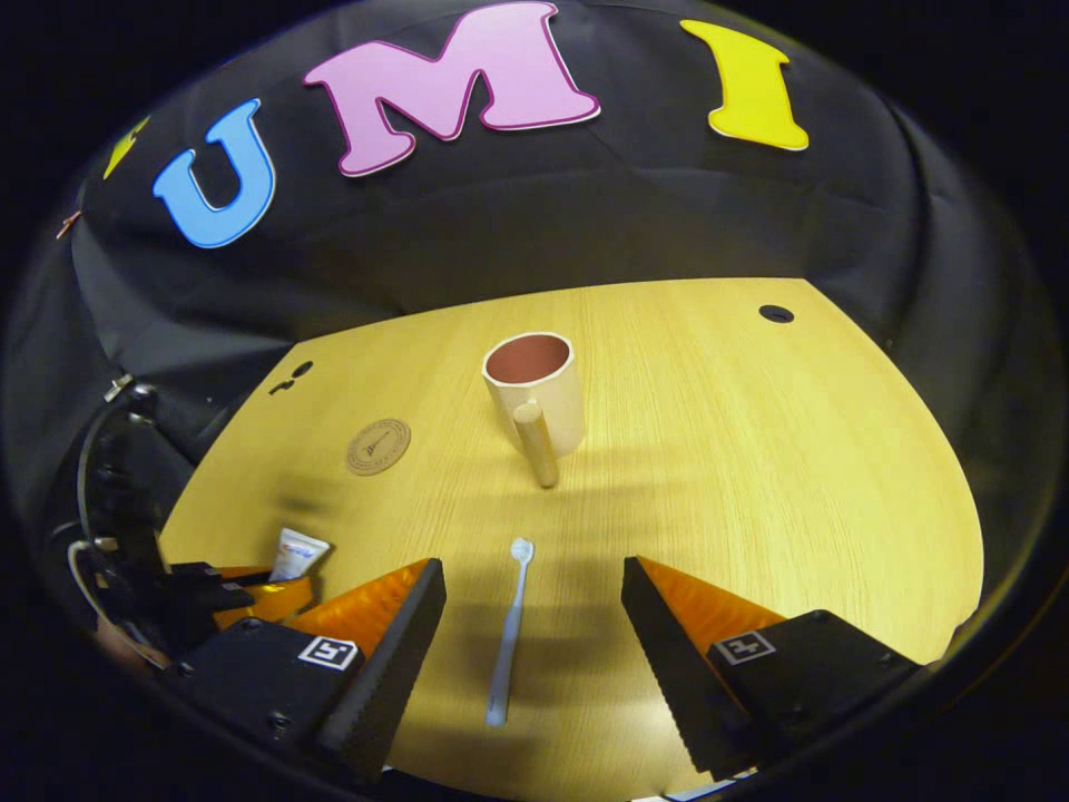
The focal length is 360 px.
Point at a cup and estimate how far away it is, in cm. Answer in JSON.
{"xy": [528, 365], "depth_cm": 32.8}
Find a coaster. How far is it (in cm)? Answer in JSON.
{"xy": [379, 443], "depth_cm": 39.4}
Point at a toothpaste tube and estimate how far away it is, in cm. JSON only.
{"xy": [300, 549], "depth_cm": 26.7}
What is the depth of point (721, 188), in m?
0.360
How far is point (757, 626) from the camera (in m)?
0.073
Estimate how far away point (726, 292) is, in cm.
47.2
